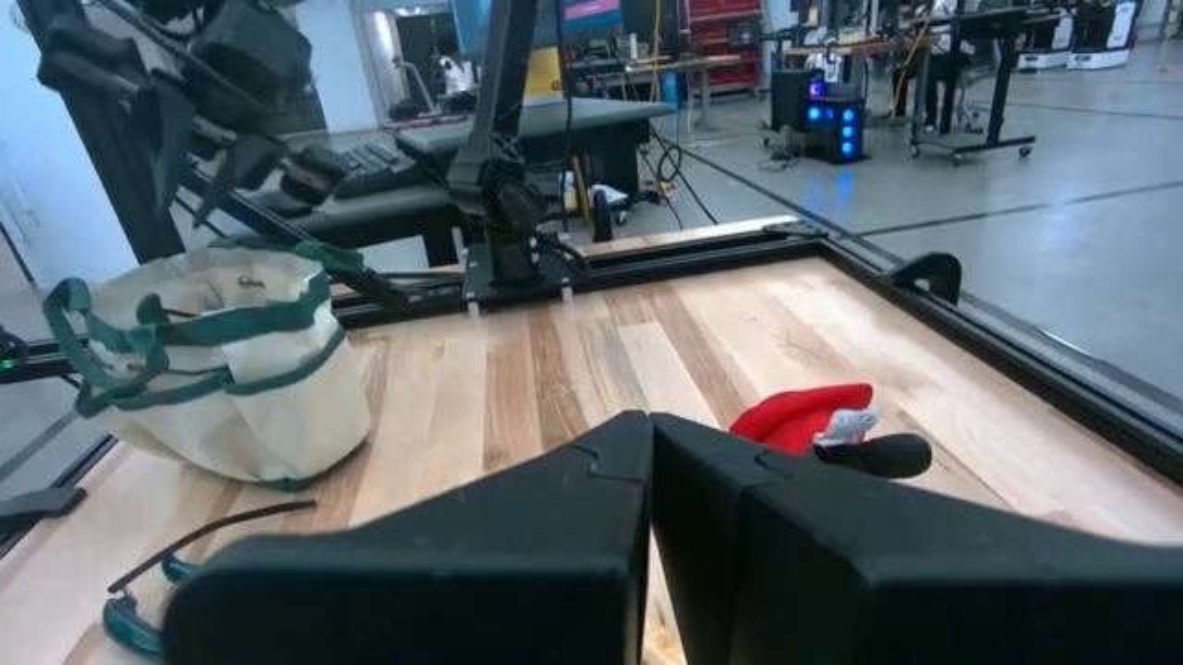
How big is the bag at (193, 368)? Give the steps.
Physical span ~ 17.3 cm
Endpoints: (82, 375), (355, 358)
Span in pixels = sqrt((355 - 82)**2 + (375 - 358)**2) = 274 px
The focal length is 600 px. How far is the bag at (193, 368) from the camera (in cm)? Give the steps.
Distance from the camera = focal length * physical span / span in pixels = 600 * 17.3 / 274 = 37.9 cm
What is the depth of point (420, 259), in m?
1.016
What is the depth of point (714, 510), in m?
0.069
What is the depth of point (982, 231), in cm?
311.6
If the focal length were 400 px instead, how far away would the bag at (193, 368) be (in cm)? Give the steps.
Distance from the camera = focal length * physical span / span in pixels = 400 * 17.3 / 274 = 25.3 cm
